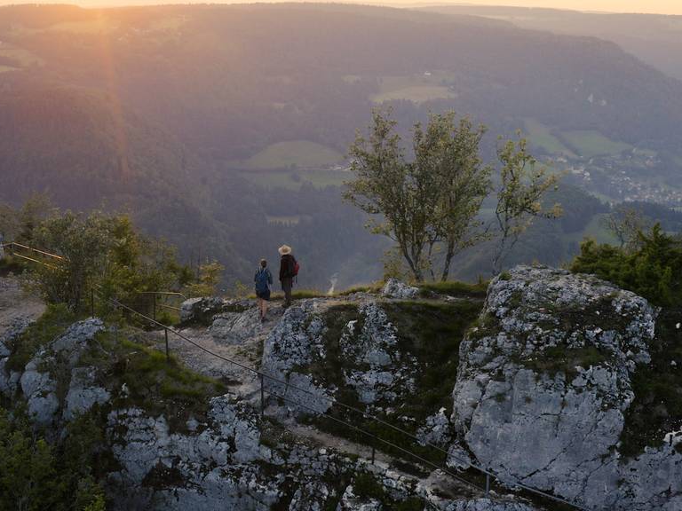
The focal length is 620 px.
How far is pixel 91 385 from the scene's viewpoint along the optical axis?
70.1 feet

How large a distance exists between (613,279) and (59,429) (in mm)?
19547

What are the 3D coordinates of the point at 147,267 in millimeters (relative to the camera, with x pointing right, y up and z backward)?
(-13632, -846, -43830)

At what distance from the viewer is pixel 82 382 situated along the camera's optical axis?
21.4 m

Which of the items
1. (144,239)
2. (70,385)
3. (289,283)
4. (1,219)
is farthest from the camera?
(1,219)

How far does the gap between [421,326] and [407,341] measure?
841 millimetres

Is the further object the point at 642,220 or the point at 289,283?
the point at 642,220

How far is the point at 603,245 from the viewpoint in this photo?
22.9 metres

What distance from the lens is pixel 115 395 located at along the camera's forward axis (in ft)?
69.0

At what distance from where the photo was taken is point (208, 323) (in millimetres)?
27096

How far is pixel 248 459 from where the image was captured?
1874cm

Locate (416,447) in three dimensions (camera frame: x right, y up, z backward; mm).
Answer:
(2254, -5762, -18406)

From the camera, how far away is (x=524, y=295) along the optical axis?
794 inches

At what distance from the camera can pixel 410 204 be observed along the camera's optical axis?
33.3 m

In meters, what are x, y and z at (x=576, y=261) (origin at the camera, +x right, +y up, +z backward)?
(8.94, -0.22, -23.14)

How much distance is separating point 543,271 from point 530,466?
7.84 m

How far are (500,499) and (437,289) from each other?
1087cm

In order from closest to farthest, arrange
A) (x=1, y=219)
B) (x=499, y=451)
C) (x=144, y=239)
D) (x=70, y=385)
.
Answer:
1. (x=499, y=451)
2. (x=70, y=385)
3. (x=144, y=239)
4. (x=1, y=219)

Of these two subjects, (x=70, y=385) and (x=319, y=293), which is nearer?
(x=70, y=385)

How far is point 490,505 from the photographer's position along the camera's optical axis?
16.1 meters

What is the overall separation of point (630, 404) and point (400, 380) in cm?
710

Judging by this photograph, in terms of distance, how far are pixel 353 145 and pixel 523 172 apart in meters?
9.35

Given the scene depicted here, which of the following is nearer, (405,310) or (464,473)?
(464,473)
